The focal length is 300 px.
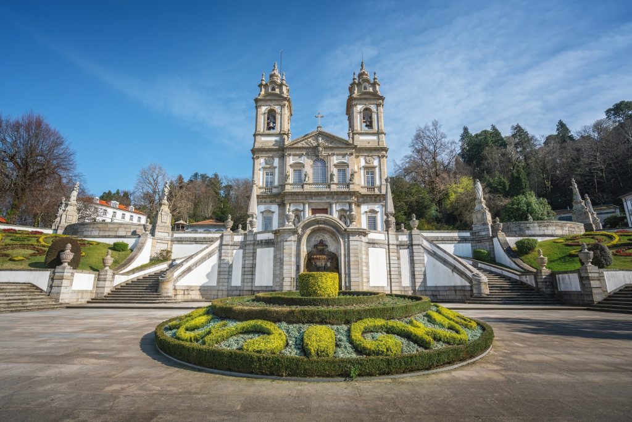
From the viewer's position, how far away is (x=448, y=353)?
19.9ft

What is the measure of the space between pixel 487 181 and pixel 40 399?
2109 inches

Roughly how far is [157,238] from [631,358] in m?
29.0

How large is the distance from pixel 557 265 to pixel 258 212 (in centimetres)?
2778

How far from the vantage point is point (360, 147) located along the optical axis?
123 ft

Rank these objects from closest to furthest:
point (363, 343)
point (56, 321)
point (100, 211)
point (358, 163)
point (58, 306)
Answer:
point (363, 343) < point (56, 321) < point (58, 306) < point (358, 163) < point (100, 211)

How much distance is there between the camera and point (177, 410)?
4219 millimetres

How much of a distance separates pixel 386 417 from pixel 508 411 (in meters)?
1.70

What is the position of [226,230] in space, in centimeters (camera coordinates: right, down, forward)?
(-679, 150, 2306)

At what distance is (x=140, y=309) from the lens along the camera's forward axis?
16234mm

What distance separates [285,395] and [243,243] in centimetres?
1792

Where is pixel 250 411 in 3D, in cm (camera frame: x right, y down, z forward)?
(-90, 277, 418)

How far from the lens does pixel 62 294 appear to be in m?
16.9

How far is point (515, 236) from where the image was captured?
2595cm

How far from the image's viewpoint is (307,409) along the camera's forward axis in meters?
4.26

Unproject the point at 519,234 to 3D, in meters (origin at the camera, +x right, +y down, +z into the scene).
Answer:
(17.69, 2.03, 26.28)

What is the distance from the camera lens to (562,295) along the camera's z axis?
1734cm

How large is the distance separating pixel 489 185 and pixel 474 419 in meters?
50.1

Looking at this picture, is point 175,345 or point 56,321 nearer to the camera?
point 175,345

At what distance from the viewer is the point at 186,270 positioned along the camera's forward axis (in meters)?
21.0

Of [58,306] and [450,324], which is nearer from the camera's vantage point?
[450,324]

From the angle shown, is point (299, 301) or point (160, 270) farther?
point (160, 270)

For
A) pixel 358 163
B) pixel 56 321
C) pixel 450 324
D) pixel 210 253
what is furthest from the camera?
pixel 358 163
